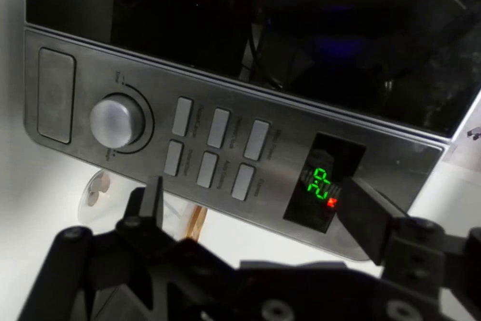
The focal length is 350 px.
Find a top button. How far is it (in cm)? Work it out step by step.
Pixel: (257, 139)
Edges: (250, 159), (262, 121)
Apparent size = √((262 − 250)² + (159 − 121)²) = 40 px
Physical size ≈ 2.3 cm
Distance = focal length × physical size / apparent size = 350 × 2.3 / 40 = 20.1 cm
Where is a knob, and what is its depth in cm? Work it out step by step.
Pixel: (116, 121)
Edges: (95, 138), (138, 104)
Apparent size = √((138 − 95)² + (138 − 104)²) = 55 px
Physical size ≈ 3.6 cm
Distance = focal length × physical size / apparent size = 350 × 3.6 / 55 = 22.9 cm
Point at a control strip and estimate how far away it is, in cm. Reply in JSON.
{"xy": [234, 154], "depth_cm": 20.3}
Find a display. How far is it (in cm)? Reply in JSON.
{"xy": [320, 182], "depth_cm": 19.2}
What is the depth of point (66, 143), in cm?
24.8
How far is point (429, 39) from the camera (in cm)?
15.8
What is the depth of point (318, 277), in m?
0.09
